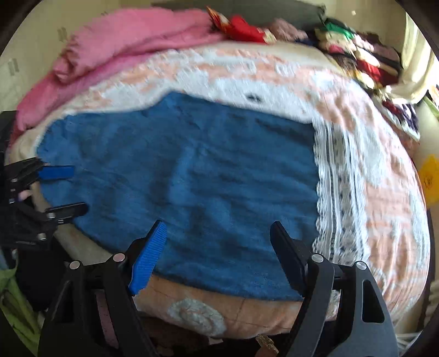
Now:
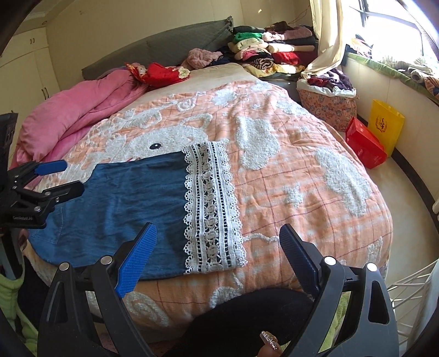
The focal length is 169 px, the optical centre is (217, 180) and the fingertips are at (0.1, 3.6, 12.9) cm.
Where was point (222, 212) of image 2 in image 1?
[358, 230]
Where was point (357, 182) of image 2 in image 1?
[426, 238]
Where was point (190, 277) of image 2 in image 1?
[293, 302]
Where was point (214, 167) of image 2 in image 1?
[350, 166]
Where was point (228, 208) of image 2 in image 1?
[362, 225]
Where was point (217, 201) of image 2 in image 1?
[354, 213]
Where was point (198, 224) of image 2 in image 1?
[333, 239]
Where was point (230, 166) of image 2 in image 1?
[358, 170]
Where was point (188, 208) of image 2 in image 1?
[321, 209]
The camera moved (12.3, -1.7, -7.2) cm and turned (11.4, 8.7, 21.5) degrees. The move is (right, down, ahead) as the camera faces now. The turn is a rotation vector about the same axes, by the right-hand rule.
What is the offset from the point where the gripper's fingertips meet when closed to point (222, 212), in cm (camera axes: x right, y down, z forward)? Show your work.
In image 1: (358, 230)
Lens distortion: too large to triangulate
Estimated depth ~ 19.6 cm
Right of the camera = (x - centre x) * depth / focal length = (222 - 217) * 19.6 / 169 = 0.6 cm
Down from the camera = (y - centre y) * depth / focal length = (212 - 180) * 19.6 / 169 = 3.7 cm
From the fingertips = (right, down, depth) - fingertips = (0.6, 3.7, 19.6) - (0.1, 3.6, 12.9) = (0.5, 0.1, 6.7) cm
Between the fingers? no
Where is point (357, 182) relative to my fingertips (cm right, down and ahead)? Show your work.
In image 1: (426, 238)
Lens distortion: too large to triangulate
Estimated depth ~ 20.6 cm
Right of the camera ~ 22.9 cm
Down from the camera ~ 0.3 cm
From the fingertips = (right, down, depth) - fingertips = (22.9, 0.3, 20.6) - (0.1, 3.6, 12.9) = (22.8, -3.3, 7.7) cm
Between the fingers? no
